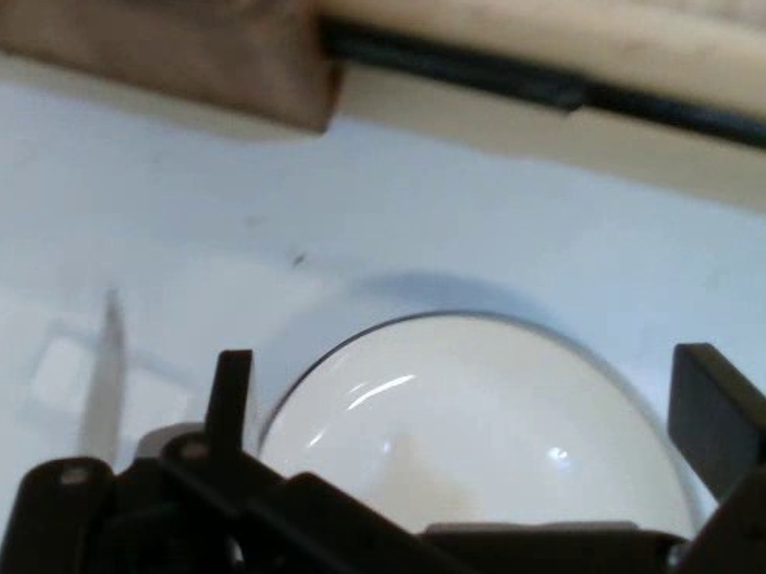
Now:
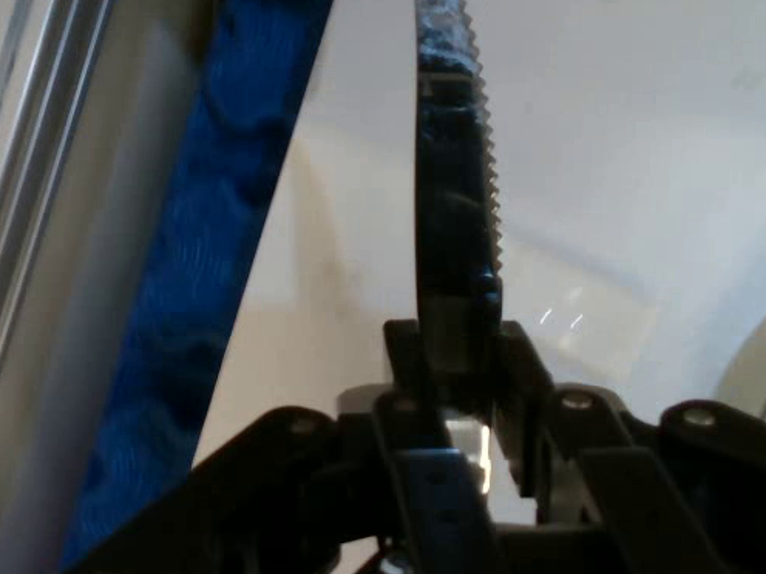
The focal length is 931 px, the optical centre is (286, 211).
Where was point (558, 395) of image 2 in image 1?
on the gripper
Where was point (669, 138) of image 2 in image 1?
[201, 272]
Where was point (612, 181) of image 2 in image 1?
[161, 308]
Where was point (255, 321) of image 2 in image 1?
out of view
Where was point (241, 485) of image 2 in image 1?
on the gripper
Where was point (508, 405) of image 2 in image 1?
on the gripper
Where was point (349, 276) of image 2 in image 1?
out of view
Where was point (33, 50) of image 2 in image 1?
out of view
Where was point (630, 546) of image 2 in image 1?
on the gripper
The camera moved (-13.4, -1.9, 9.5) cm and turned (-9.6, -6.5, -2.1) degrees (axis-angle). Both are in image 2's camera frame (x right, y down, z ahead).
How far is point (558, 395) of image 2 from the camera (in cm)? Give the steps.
In image 1: it moves with the camera, so can't triangulate
Depth ~ 14.1 cm
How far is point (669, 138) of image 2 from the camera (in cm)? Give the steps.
In image 1: (201, 272)
Lens distortion: small
With the camera's turn undone = (201, 272) rotated by (9.6, 6.5, 2.1) degrees = (308, 114)
Disparity in x = 308 - 669 = -361 px
Pixels from centre = 308 - 286 = 22 px
Depth = (focal length * move right - pixels from centre * move ahead) / disparity = (931 * (-13.4) - 22 * 9.5) / (-361) = (-12475.4 - 209) / (-361) = -12684.4 / (-361) = 35.1 cm
